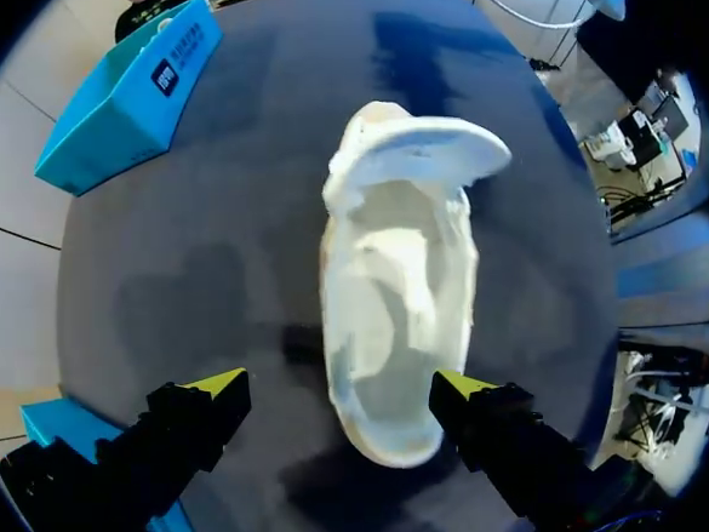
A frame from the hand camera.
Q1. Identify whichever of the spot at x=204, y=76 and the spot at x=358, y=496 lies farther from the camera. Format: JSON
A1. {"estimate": "spot at x=204, y=76"}

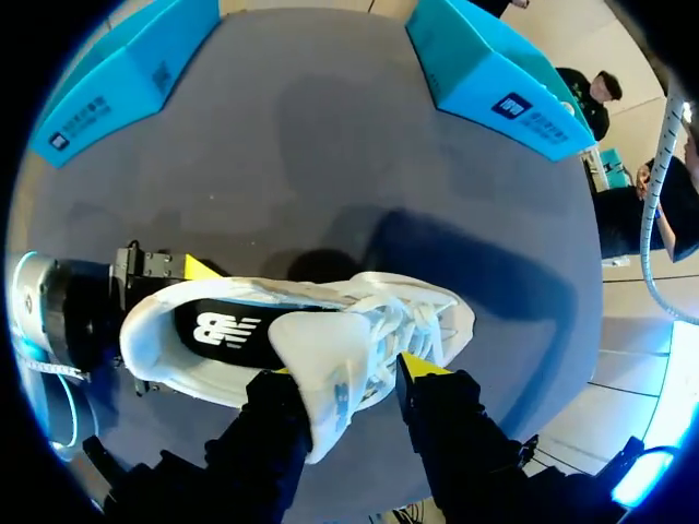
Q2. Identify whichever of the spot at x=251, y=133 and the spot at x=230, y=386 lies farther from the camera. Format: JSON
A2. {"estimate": "spot at x=251, y=133"}

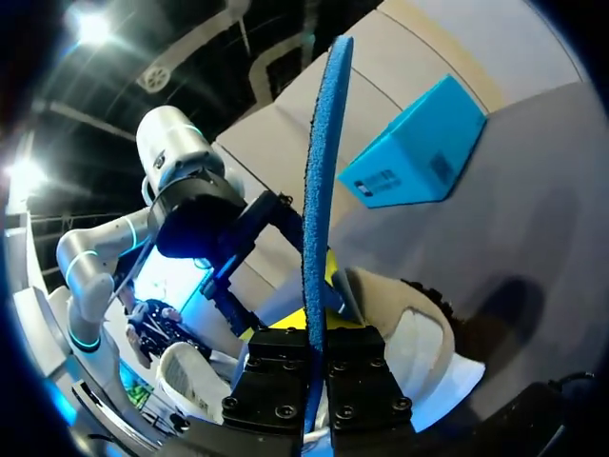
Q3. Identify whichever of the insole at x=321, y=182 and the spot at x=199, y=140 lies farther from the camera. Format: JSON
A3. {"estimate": "spot at x=199, y=140"}

